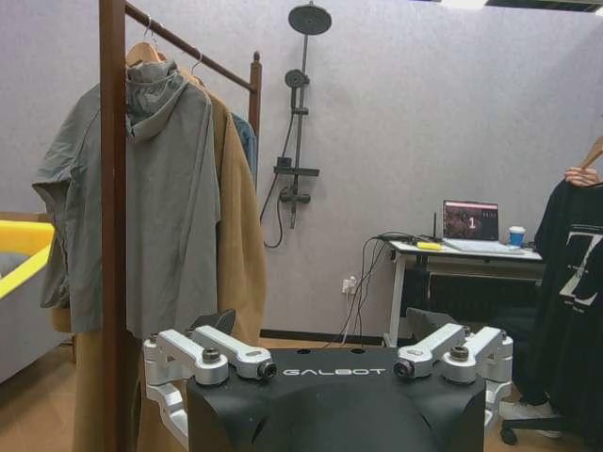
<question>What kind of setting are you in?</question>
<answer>An indoor room with a clothes rack</answer>
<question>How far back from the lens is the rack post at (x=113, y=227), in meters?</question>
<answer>0.82 m</answer>
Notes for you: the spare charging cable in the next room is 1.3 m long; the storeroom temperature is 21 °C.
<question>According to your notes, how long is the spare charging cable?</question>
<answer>1.3 m</answer>
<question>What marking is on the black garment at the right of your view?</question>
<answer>A white printed graphic</answer>
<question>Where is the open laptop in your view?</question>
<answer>The open laptop is on the desk, next to a cup.</answer>
